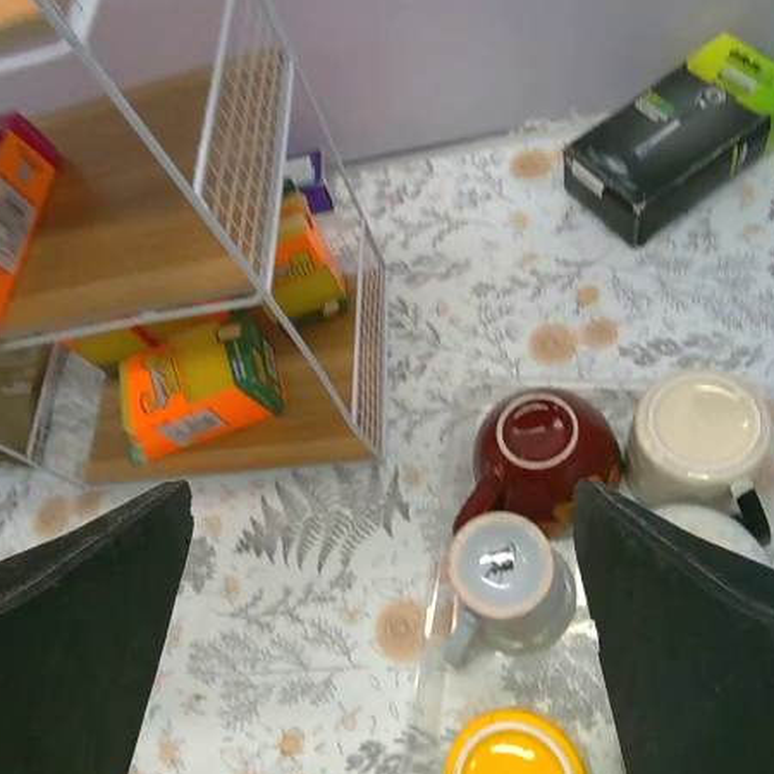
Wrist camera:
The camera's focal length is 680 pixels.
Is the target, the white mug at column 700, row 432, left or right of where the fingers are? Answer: right
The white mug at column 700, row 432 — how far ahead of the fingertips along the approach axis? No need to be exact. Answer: approximately 18 centimeters
